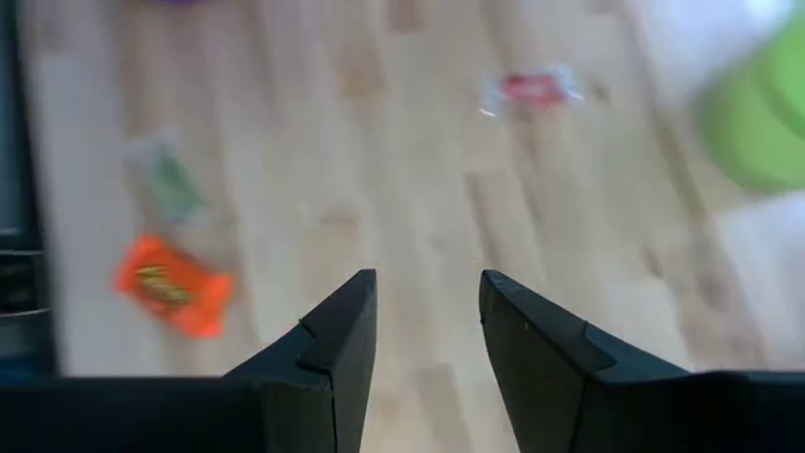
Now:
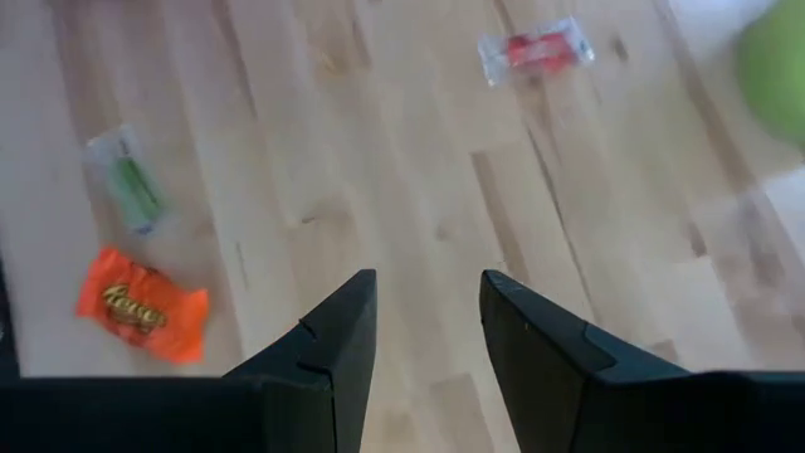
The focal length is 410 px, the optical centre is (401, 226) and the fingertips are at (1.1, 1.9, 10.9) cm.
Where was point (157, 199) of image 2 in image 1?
[190, 195]
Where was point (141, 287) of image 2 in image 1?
[171, 269]
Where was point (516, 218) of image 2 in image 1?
[500, 235]
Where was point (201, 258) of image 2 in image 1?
[226, 248]
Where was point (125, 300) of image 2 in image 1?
[156, 279]
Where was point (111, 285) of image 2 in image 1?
[144, 266]
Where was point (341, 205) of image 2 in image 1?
[350, 212]
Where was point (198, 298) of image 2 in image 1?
[221, 282]
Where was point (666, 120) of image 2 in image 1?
[637, 158]
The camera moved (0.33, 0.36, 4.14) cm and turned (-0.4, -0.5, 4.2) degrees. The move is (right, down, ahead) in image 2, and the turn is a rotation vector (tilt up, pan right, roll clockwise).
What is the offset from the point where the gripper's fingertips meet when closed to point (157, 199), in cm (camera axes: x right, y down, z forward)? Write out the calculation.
Same point in image 1: (190, 195)
Lens distortion: small
Without the rotation = (190, 195) rotated by (0.4, 0.5, -4.2) degrees = (193, 208)
Disparity in x = 193 − 157 = 36 px
Pixels from centre = 193 − 401 = -208 px
Depth = (focal length × move right − pixels from centre × move ahead) / disparity = (410 × 0.33 − (-208) × 4.14) / 36 = (135.3 − (-861.12)) / 36 = 996.42 / 36 = 27.7 cm
Right of the camera = (x − centre x) × depth / focal length = (157 − 401) × 27.7 / 410 = -16.5 cm
Down from the camera = (y − centre y) × depth / focal length = (199 − 226) × 27.7 / 410 = -1.8 cm
From the fingertips = (right, down, depth) − fingertips = (-16.5, -1.8, 27.7) − (1.1, 1.9, 10.9) = (-17.6, -3.7, 16.8) cm
Would closing now pinch that exact spot? no
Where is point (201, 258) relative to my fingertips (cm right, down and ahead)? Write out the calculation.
Same point in image 1: (226, 248)
Lens distortion: small
Without the rotation = (226, 248) rotated by (0.4, 0.5, -4.2) degrees = (232, 258)
Disparity in x = 232 − 201 = 31 px
Pixels from centre = 232 − 401 = -169 px
Depth = (focal length × move right − pixels from centre × move ahead) / disparity = (410 × 0.33 − (-169) × 4.14) / 31 = (135.3 − (-699.66)) / 31 = 834.96 / 31 = 26.9 cm
Right of the camera = (x − centre x) × depth / focal length = (201 − 401) × 26.9 / 410 = -13.1 cm
Down from the camera = (y − centre y) × depth / focal length = (258 − 226) × 26.9 / 410 = 2.1 cm
From the fingertips = (right, down, depth) − fingertips = (-13.1, 2.1, 26.9) − (1.1, 1.9, 10.9) = (-14.2, 0.2, 16.0) cm
Would closing now pinch that exact spot? no
